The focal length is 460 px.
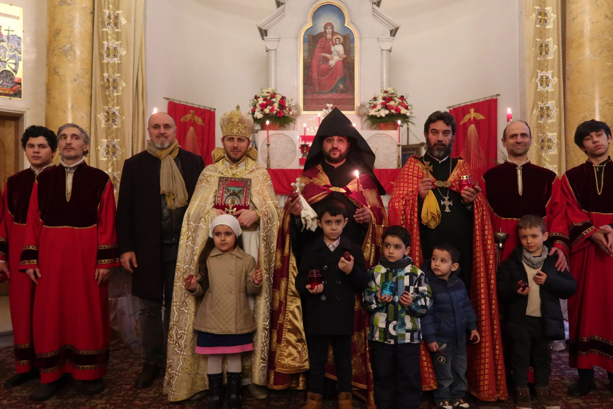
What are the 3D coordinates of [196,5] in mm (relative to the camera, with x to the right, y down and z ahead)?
(-2329, -4200, 9965)

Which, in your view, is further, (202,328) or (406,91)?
(406,91)

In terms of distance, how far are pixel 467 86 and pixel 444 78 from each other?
2.08 ft

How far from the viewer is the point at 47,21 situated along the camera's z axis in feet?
20.8

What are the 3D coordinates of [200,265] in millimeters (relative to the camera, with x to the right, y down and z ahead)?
(-790, 459, 3476)

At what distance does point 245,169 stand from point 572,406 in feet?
10.4

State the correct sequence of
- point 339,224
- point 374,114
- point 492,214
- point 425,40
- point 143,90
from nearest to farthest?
point 339,224 < point 492,214 < point 143,90 < point 374,114 < point 425,40

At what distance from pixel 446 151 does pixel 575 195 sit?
1.20m

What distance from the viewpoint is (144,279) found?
3.91 m

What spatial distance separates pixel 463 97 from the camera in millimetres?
9695

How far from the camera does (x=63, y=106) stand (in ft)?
20.1

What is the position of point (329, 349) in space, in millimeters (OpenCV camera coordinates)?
(182, 1142, 3621)

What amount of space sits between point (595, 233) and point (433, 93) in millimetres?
7124

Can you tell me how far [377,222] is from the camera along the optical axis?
367 cm

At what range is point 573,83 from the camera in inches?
244

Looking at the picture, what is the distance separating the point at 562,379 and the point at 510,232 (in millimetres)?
1463

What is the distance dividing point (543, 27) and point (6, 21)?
24.2 feet

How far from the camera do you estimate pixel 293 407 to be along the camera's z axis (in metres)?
3.47

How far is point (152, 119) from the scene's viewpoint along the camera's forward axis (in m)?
4.11

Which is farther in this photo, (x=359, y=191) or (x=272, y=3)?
(x=272, y=3)

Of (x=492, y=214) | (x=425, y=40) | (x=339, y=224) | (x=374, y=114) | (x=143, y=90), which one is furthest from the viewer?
(x=425, y=40)

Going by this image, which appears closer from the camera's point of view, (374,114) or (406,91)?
(374,114)

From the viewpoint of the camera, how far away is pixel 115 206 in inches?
177
